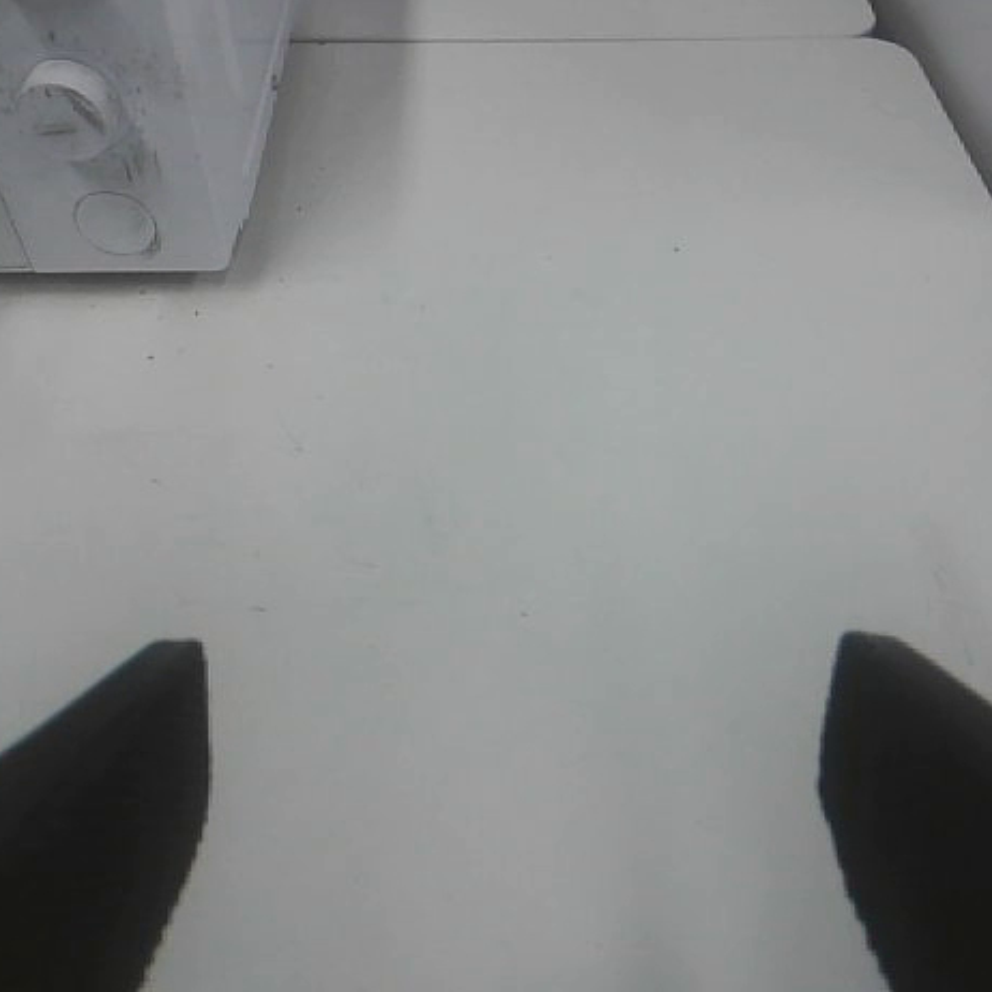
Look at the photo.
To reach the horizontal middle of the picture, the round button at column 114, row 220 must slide right.
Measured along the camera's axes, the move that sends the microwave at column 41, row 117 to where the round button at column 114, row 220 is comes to 0.006 m right, 0.029 m down and 0.059 m forward.
